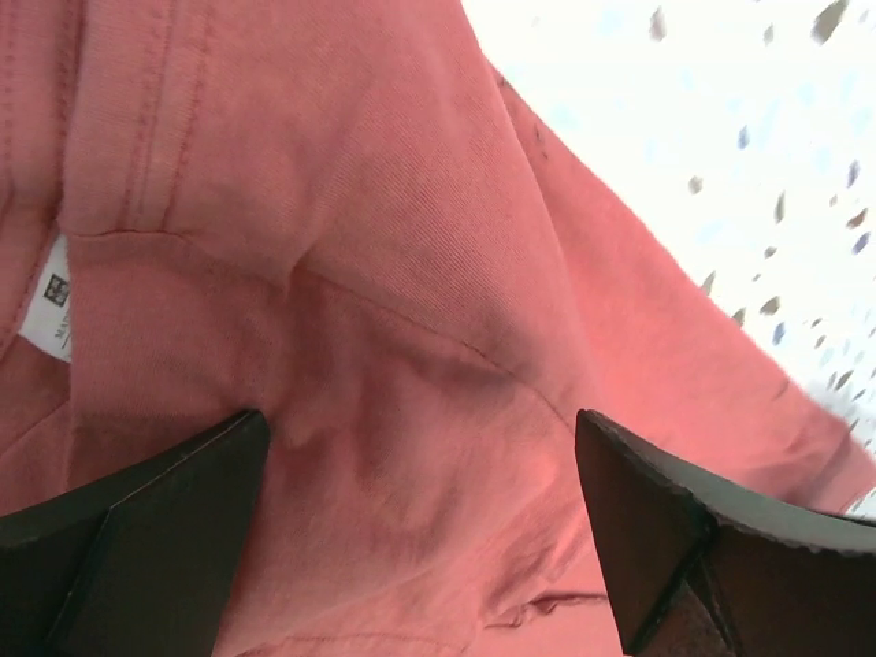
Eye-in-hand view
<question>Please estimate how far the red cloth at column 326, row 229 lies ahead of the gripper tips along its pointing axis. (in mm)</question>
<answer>Approx. 26 mm.</answer>
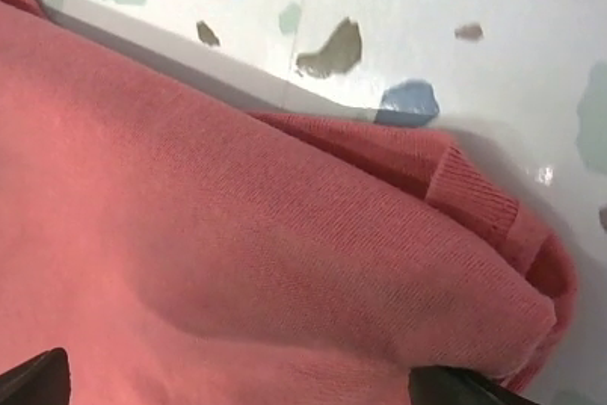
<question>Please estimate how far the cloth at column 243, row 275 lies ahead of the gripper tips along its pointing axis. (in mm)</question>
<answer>Approx. 13 mm.</answer>
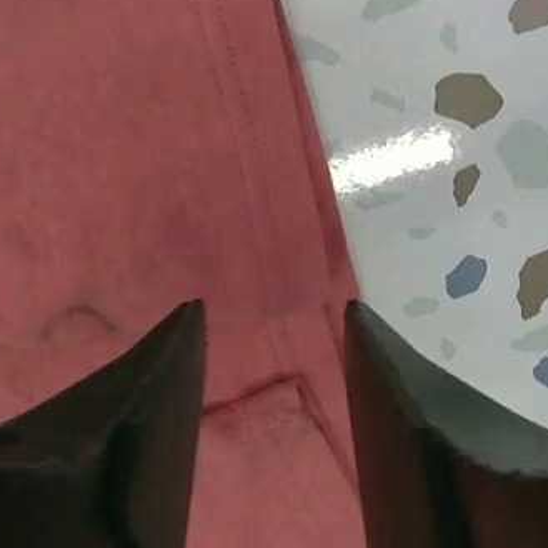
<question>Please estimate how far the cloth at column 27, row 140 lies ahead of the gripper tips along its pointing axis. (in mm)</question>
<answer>Approx. 62 mm.</answer>
